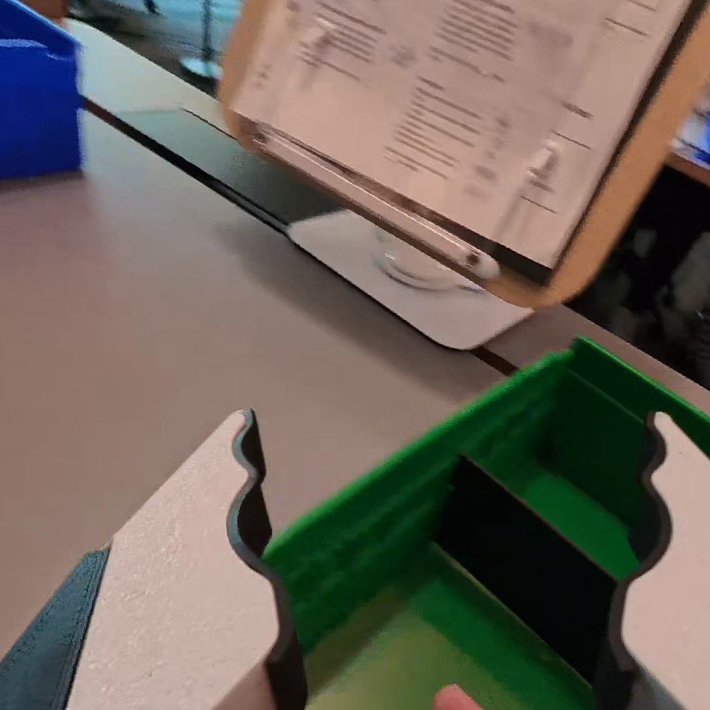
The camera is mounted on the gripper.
I want to know how far the surface at 215,610 is from the camera.
7.4 cm.
I want to know how far the surface at 435,551 is from the camera.
31.1 cm.
I want to know how far the surface at 191,590 is from the camera.
7.8 cm.
